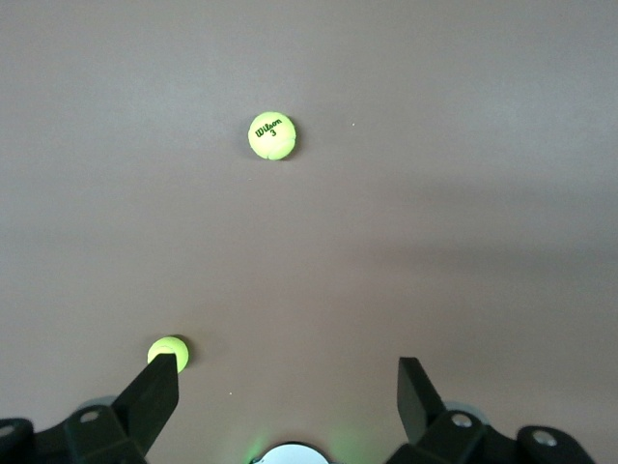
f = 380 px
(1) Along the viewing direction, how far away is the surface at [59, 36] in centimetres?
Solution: Approx. 56.6 cm
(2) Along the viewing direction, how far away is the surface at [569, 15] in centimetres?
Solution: Approx. 52.5 cm
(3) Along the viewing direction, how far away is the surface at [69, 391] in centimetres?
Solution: Approx. 71.9 cm
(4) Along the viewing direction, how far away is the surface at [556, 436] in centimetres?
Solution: Approx. 10.9 cm
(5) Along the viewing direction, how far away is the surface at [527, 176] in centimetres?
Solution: Approx. 58.1 cm
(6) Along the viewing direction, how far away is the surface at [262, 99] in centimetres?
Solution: Approx. 57.3 cm
